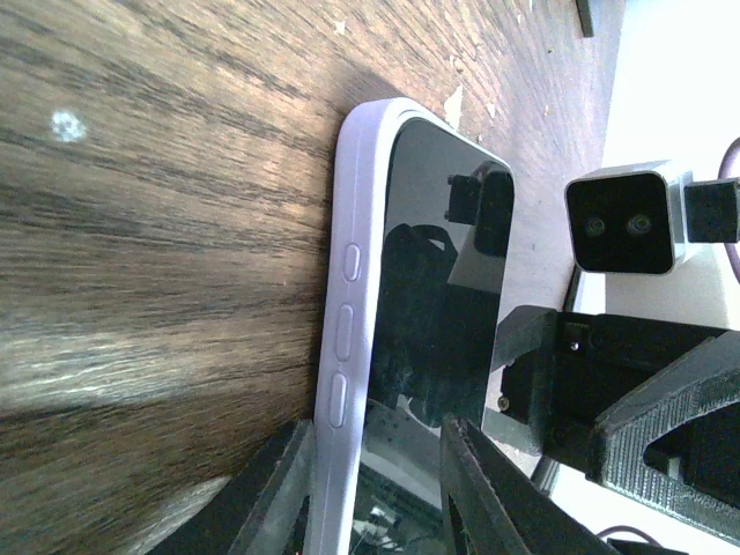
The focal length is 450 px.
* **finger alignment to the phone:** 1.1 cm to the right and 4.5 cm up
* **jaw tips to the phone forward along the gripper's pointing direction:** 2.9 cm
